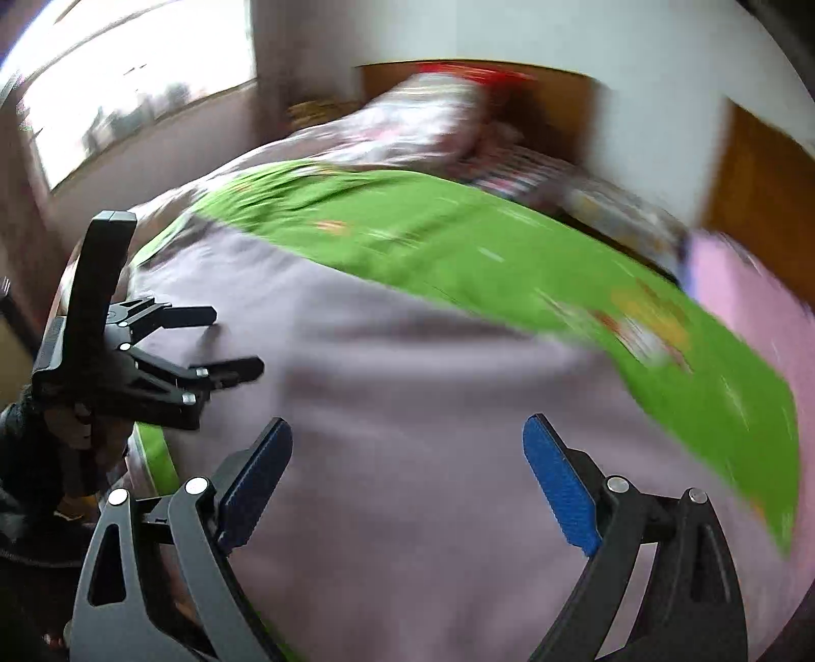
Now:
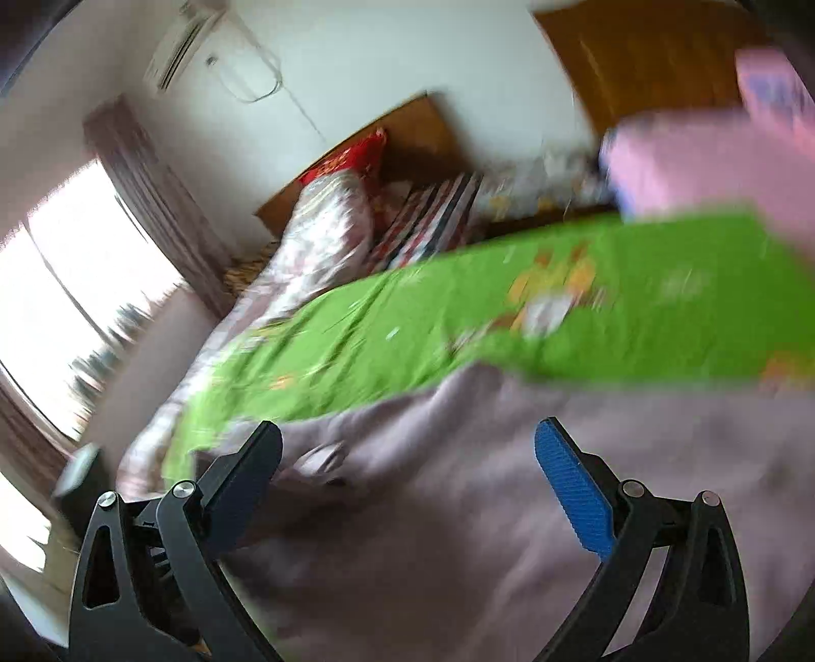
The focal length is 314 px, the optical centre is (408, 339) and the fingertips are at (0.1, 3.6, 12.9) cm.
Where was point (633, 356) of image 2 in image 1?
[697, 430]
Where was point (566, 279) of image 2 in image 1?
[666, 329]
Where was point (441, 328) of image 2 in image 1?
[544, 283]
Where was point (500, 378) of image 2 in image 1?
[605, 374]
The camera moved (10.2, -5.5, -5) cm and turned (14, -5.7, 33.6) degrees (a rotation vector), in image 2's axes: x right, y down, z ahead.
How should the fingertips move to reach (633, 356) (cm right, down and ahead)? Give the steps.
In image 1: (697, 430)
Lens distortion: too large to triangulate
Depth ≈ 20.3 cm
Right of the camera ≈ 17.9 cm
Down from the camera ≈ 1.3 cm
Offset = (right, down, depth) − fingertips = (17.9, 1.3, 20.3) − (0.1, 3.6, 12.9) = (17.8, -2.3, 7.4) cm
Between the fingers? no
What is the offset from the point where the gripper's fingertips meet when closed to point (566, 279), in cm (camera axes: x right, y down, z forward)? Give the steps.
In image 1: (666, 329)
Lens distortion: too large to triangulate
Depth ≈ 30.2 cm
Right of the camera ≈ 16.8 cm
Down from the camera ≈ -6.4 cm
Offset = (right, down, depth) − fingertips = (16.8, -6.4, 30.2) − (0.1, 3.6, 12.9) = (16.7, -10.0, 17.3) cm
Between the fingers? no
